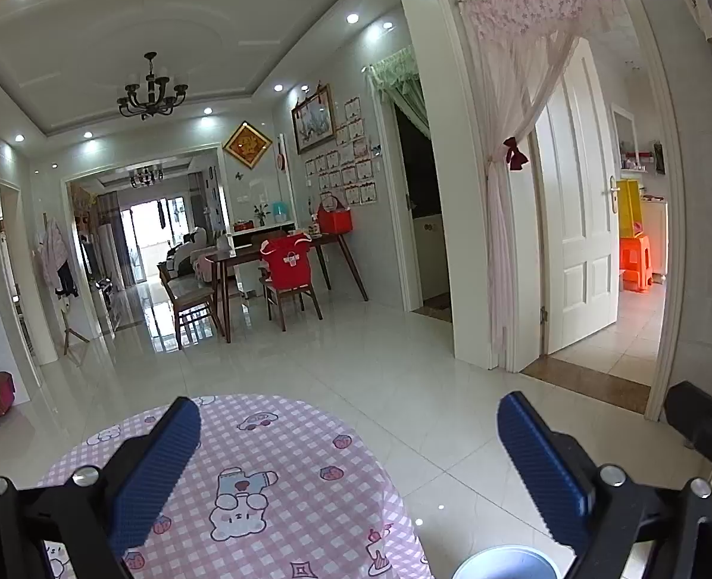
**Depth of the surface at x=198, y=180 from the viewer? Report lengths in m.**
5.01

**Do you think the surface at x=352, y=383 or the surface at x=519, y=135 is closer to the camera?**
surface at x=519, y=135

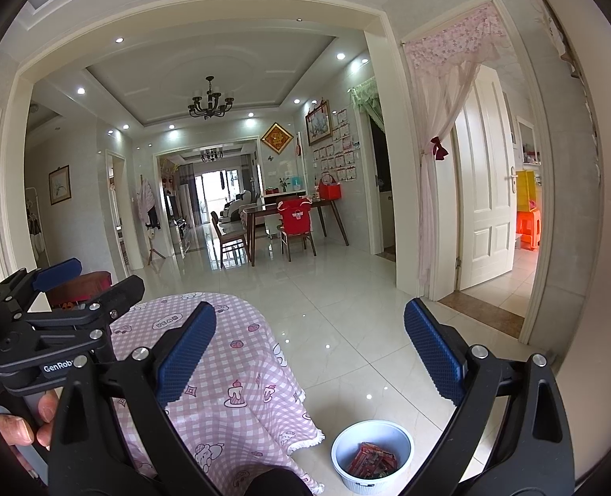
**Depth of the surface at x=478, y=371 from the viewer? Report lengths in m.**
0.06

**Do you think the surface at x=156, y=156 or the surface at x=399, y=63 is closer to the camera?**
surface at x=399, y=63

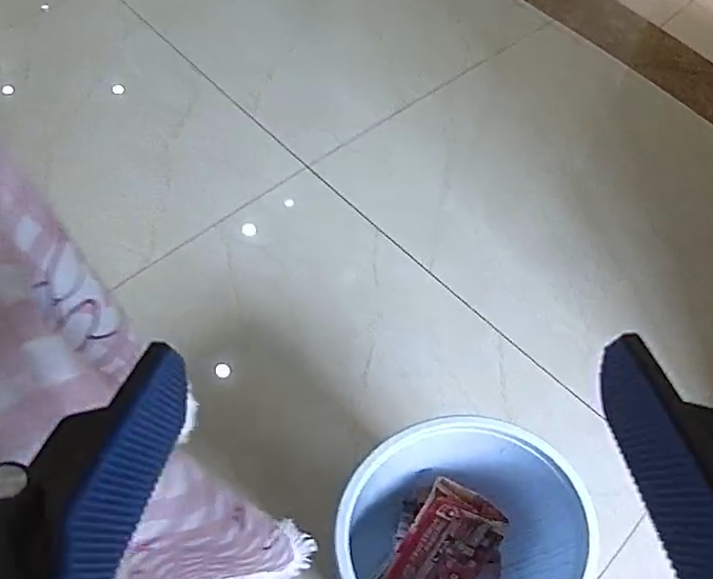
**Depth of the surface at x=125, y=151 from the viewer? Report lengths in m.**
1.07

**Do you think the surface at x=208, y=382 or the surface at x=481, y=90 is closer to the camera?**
surface at x=208, y=382

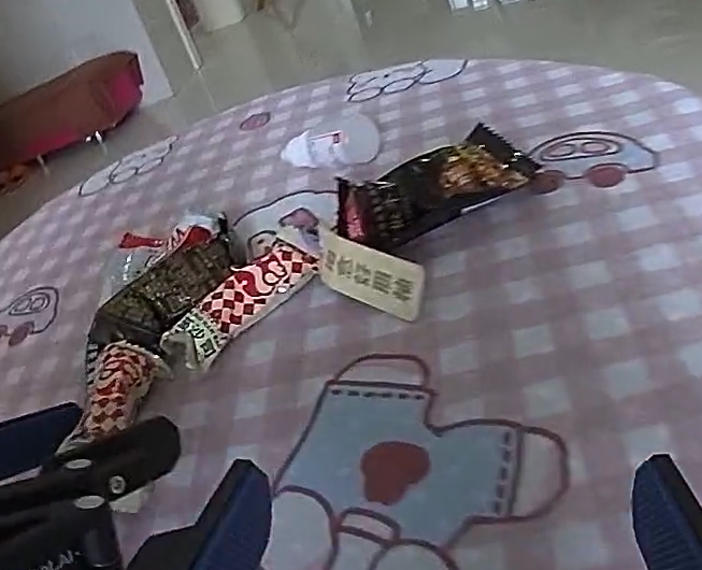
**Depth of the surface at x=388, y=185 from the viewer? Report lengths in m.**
0.26

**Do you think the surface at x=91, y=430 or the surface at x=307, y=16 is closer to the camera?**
surface at x=91, y=430

